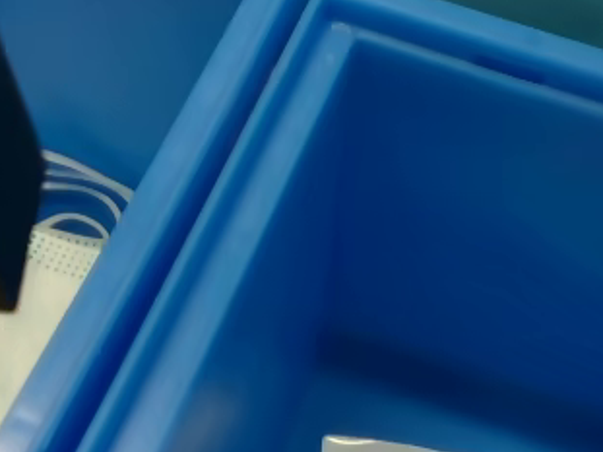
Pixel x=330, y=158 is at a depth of 0.267 m.
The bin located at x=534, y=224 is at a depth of 0.275 m.
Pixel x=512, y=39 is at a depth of 0.245 m.
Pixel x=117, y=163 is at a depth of 0.344 m.
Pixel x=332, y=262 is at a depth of 0.313 m.
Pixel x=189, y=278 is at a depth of 0.215 m.
